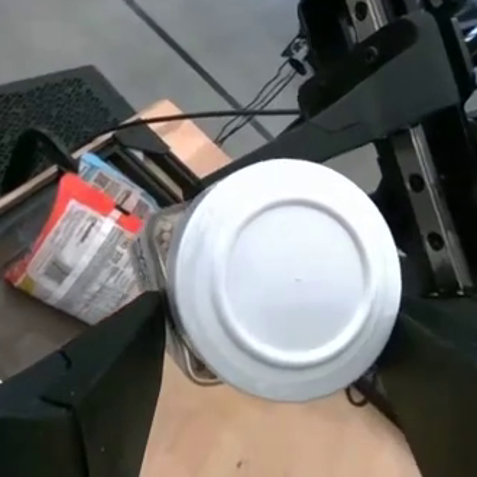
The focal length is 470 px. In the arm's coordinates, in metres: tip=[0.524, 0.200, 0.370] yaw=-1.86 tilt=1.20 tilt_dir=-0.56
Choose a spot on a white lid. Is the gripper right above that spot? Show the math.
White lid: pixel (288, 278)
Spot straight below the gripper: (263, 303)
Error right in the image ≈ -0.010 m, ignoring height (the point only appears right of the landing spot because of the viewpoint)
Error up in the image ≈ -0.009 m, ignoring height (the point only appears above the landing spot because of the viewpoint)
Image right, in the arm's axes = (cos(yaw), sin(yaw)) = (cos(-1.86), sin(-1.86)) = (-0.285, -0.958)
Image up, in the arm's axes = (-sin(yaw), cos(yaw)) = (0.958, -0.285)
Move = error right × image right + error up × image up = -0.010 × (-0.285, -0.958) + (-0.009) × (0.958, -0.285) = (-0.006, 0.012) m
Goal = tip + move = (0.524, 0.200) + (-0.006, 0.012) = (0.518, 0.212) m
Distance to move = √((-0.006)² + 0.012²) = 0.013 m
Lined up (within 0.02 m)? 0.013 < 0.02, so yes
